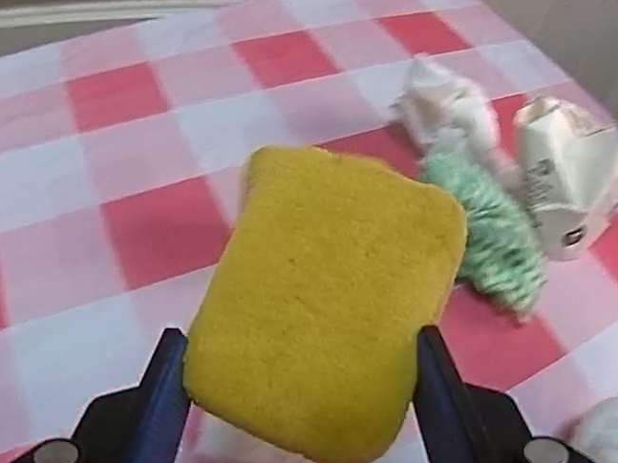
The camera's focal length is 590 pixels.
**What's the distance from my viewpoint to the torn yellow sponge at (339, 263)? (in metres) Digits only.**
0.124

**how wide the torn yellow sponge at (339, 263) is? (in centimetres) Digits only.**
4.4

